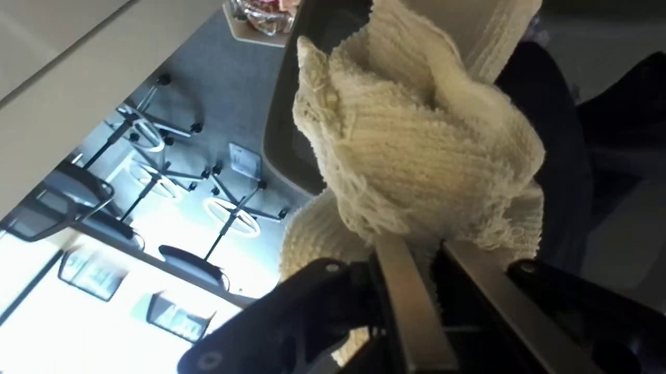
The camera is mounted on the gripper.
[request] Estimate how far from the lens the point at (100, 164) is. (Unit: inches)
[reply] Maybe 113.9 inches.
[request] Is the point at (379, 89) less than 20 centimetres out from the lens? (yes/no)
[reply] yes
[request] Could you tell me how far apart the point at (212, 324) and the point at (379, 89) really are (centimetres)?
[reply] It's about 288.5 centimetres.
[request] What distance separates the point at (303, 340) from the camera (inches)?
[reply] 4.2 inches.
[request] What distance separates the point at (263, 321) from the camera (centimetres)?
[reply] That's 9.3 centimetres.
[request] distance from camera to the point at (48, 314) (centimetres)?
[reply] About 282.2 centimetres.
